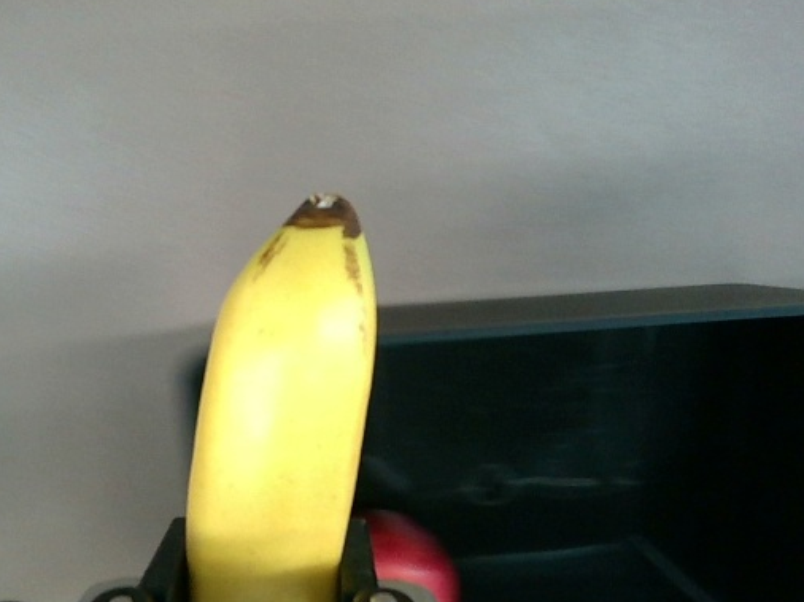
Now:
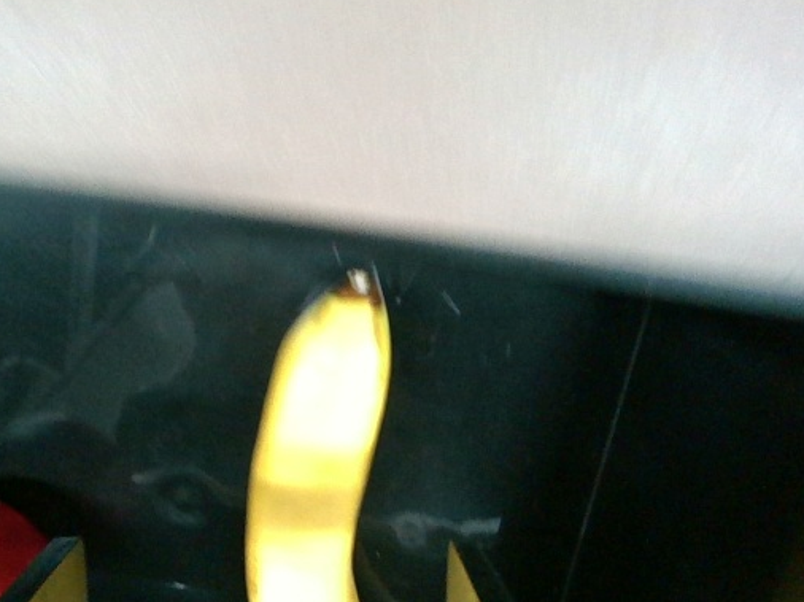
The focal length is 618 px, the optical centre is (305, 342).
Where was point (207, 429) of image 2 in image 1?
[502, 423]
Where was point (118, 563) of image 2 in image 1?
[453, 528]
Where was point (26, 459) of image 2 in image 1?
[384, 476]
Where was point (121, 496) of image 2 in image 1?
[451, 482]
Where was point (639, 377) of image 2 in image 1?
[754, 323]
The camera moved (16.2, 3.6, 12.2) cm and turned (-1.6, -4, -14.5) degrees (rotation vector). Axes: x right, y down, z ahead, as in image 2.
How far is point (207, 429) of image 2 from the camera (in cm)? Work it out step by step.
In image 1: (502, 423)
Lens distortion: small
Corrected for the turn = (502, 423) rotated by (1.6, 4, 14.5) degrees = (524, 460)
Parallax in x = 524 - 207 = 317 px
Pixels from centre = 524 - 305 = 219 px
Depth = (focal length * move right - pixels from centre * move ahead) / parallax = (618 * 16.2 - 219 * 12.2) / 317 = (10011.6 - 2671.8) / 317 = 7339.8 / 317 = 23.2 cm
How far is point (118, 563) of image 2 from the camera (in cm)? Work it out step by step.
In image 1: (453, 528)
Lens distortion: small
Corrected for the turn = (453, 528) rotated by (1.6, 4, 14.5) degrees = (447, 549)
Parallax in x = 447 - 118 = 329 px
Pixels from centre = 447 - 305 = 142 px
Depth = (focal length * move right - pixels from centre * move ahead) / parallax = (618 * 16.2 - 142 * 12.2) / 329 = (10011.6 - 1732.4) / 329 = 8279.2 / 329 = 25.2 cm
